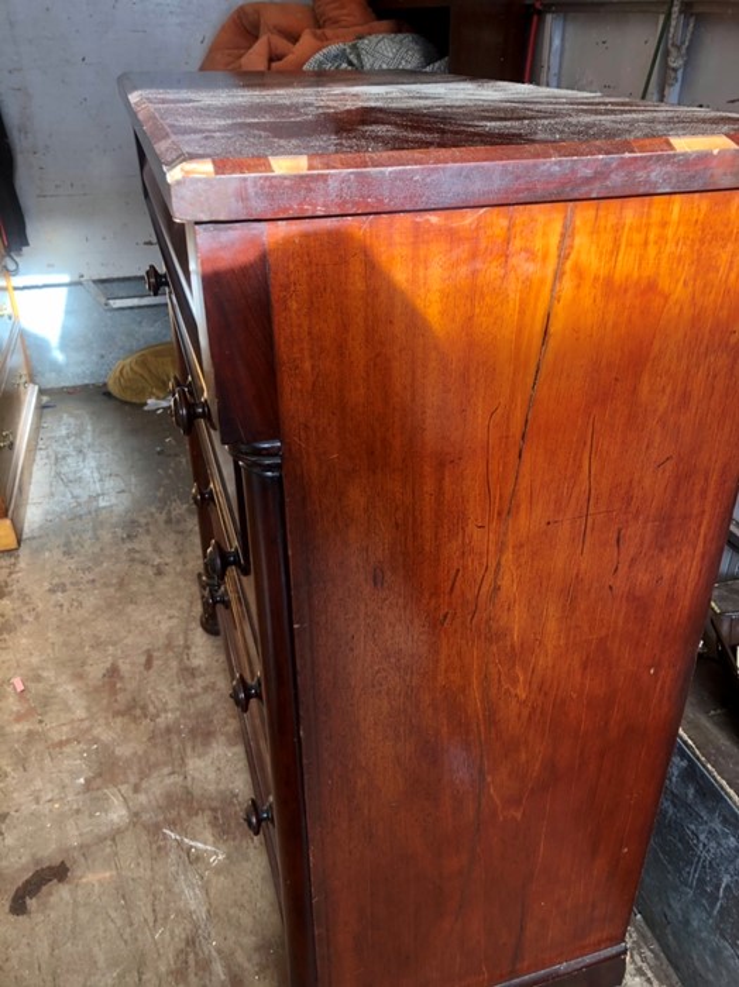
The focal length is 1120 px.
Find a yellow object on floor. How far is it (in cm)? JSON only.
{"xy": [143, 374], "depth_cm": 421.8}
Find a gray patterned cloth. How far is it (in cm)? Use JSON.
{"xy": [380, 55], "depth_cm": 299.3}
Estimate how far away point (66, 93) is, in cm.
386.3
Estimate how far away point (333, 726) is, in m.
1.728
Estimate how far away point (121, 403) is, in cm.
418.4
